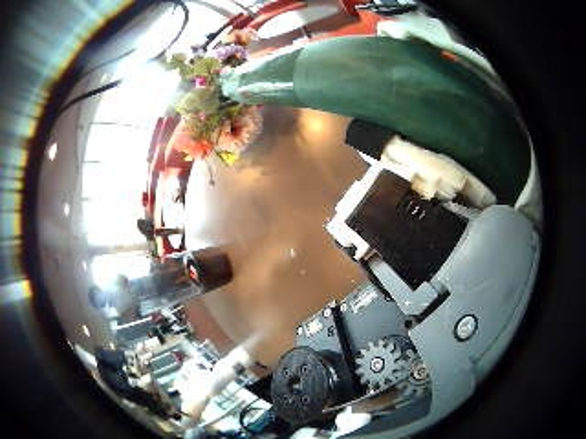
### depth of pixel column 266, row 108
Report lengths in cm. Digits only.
27.0

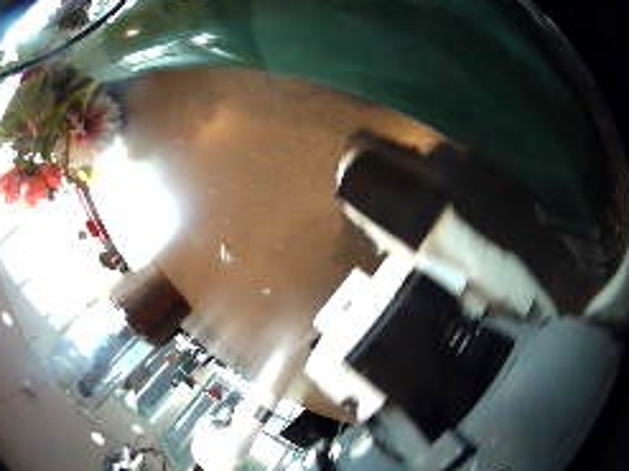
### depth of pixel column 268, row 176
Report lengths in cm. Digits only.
8.0

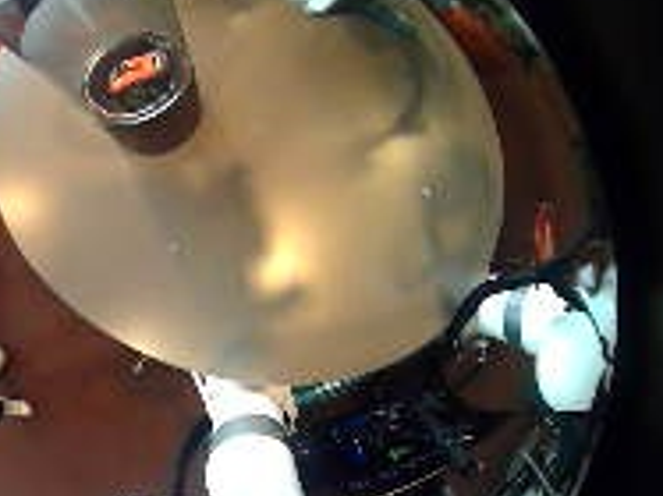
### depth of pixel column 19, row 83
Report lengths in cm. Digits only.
18.9

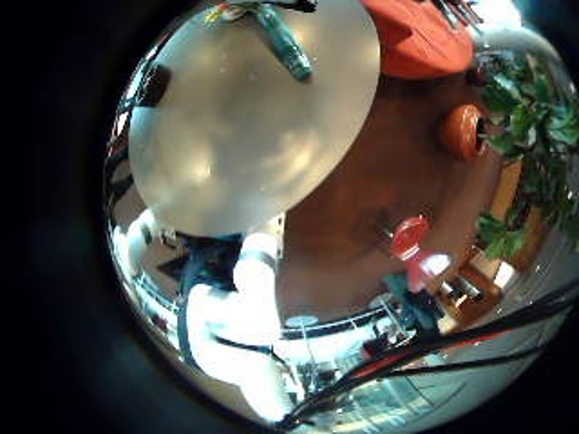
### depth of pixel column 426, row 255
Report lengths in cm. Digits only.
110.1

